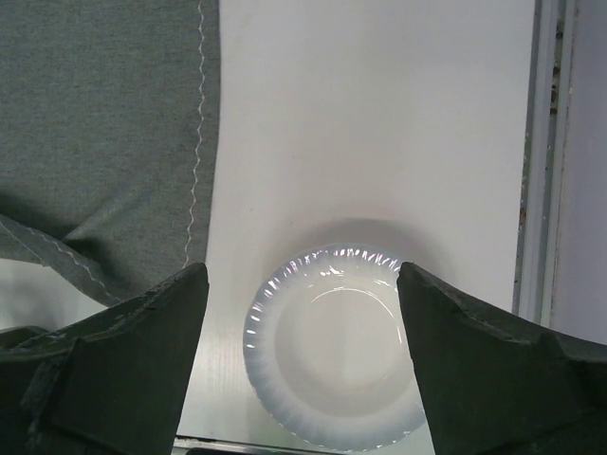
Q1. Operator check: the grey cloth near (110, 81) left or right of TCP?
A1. Left.

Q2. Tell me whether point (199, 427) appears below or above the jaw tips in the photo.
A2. Below.

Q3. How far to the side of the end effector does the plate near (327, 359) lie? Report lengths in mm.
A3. 25 mm to the right.

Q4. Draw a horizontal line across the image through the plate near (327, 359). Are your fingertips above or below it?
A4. Above.

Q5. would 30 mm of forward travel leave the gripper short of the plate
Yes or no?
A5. Yes.

